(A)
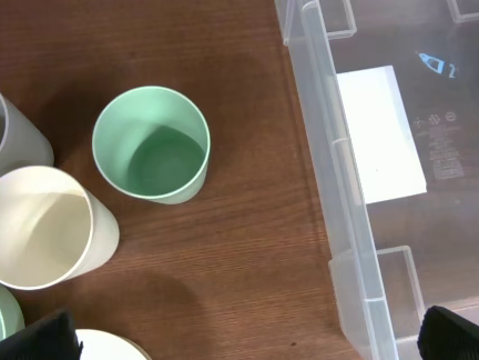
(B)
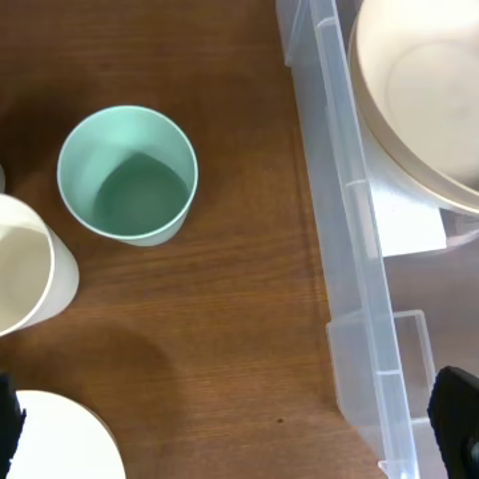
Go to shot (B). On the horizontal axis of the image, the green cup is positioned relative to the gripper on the left.
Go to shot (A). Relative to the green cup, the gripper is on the right.
